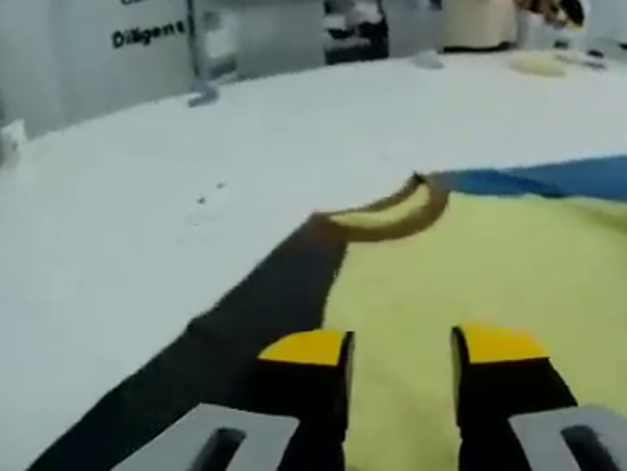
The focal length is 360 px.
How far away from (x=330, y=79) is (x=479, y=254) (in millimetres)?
486

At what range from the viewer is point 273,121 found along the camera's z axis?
44.8 cm

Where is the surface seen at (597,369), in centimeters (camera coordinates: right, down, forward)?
(12.7, 7.3, 12.3)

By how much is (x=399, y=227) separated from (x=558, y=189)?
13.9 cm

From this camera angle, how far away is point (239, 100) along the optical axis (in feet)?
1.807

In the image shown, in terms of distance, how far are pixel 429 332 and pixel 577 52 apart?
97.1 cm

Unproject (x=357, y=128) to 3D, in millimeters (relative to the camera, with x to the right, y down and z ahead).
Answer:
(48, -121, 394)

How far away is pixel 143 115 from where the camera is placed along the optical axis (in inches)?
22.92

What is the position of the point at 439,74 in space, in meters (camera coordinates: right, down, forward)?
(0.215, -0.280, 0.552)

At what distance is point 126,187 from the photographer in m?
0.357

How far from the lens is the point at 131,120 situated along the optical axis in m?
0.572

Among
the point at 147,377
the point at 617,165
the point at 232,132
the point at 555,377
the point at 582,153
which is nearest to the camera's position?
the point at 555,377

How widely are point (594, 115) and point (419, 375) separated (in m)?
0.441

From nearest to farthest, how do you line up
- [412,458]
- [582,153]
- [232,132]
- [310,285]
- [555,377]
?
[555,377] < [412,458] < [310,285] < [582,153] < [232,132]

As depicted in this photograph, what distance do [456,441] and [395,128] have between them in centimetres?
33.6

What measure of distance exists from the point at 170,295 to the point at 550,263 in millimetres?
241

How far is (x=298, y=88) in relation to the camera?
22.05 inches

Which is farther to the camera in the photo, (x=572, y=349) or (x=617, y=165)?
(x=617, y=165)

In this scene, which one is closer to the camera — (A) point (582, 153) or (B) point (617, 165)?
(B) point (617, 165)

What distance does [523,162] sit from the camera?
28.5cm

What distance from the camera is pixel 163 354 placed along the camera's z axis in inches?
7.33

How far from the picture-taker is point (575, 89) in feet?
1.431

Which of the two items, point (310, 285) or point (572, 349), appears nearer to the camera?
point (572, 349)
